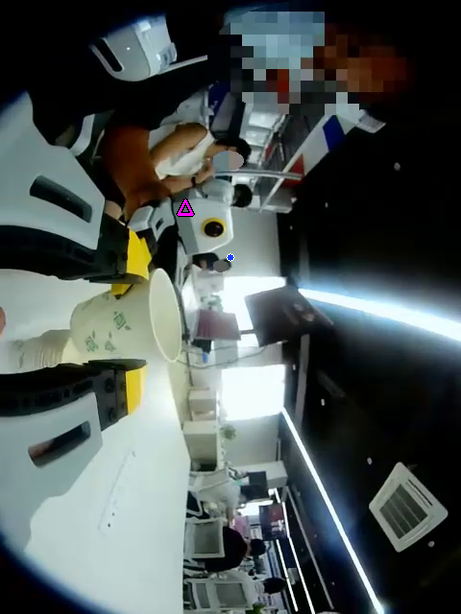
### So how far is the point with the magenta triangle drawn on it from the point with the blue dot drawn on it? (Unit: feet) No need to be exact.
About 16 feet

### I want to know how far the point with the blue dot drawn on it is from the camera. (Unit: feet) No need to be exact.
About 16 feet

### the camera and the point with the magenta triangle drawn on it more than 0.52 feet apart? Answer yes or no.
Yes

